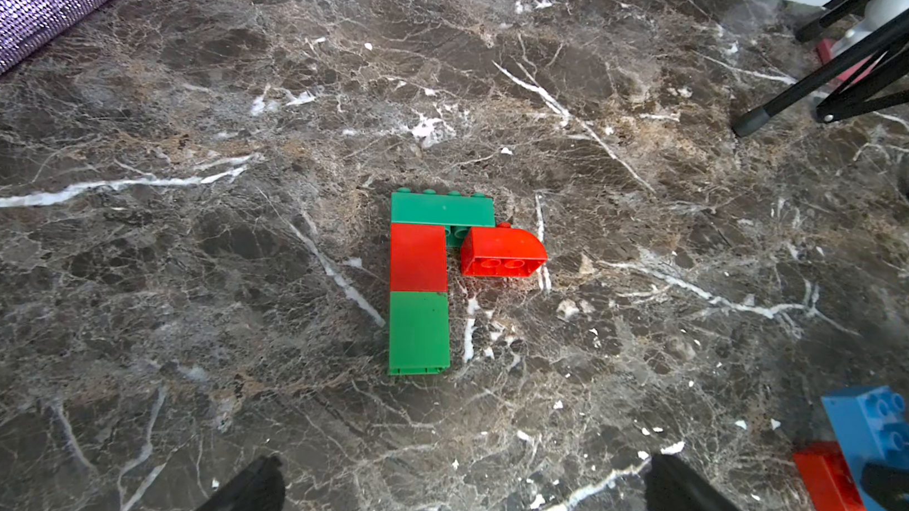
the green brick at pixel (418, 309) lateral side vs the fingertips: left
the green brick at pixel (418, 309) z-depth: 20.2 cm
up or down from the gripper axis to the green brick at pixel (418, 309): down
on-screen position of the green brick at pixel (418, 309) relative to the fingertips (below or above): above
